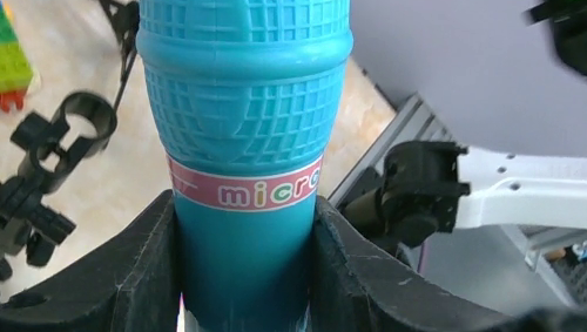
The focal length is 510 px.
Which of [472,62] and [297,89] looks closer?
[297,89]

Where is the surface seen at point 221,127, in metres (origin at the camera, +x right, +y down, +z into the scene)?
(-0.014, -0.008, 0.097)

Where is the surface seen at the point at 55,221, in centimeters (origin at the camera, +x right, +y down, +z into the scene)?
(-10.0, 2.3, 20.6)

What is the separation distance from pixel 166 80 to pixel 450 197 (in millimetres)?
408

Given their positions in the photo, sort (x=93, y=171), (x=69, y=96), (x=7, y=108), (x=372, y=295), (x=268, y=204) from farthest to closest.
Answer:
(x=93, y=171), (x=7, y=108), (x=69, y=96), (x=268, y=204), (x=372, y=295)

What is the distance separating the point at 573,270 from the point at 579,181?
45.5 cm

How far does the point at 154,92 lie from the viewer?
0.102 metres

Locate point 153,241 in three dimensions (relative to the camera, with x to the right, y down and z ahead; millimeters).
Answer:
(-29, 15, 103)

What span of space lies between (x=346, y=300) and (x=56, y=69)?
0.438 m

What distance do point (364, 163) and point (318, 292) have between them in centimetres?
55.7

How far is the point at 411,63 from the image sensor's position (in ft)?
2.604

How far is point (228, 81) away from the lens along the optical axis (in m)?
0.092

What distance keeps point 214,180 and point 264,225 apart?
0.015 meters

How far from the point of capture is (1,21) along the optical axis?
1.238ft

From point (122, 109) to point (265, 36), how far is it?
1.367 ft

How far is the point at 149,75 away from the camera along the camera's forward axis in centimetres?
10.1

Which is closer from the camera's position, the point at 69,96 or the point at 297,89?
the point at 297,89

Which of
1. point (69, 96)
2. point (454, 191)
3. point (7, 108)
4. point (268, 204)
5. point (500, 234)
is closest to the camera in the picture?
point (268, 204)

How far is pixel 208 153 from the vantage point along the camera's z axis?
0.335 feet

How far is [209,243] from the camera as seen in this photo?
0.371ft

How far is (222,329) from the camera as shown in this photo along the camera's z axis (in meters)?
0.123

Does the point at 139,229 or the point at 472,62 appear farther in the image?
the point at 472,62

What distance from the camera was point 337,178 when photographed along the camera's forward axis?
0.623 meters
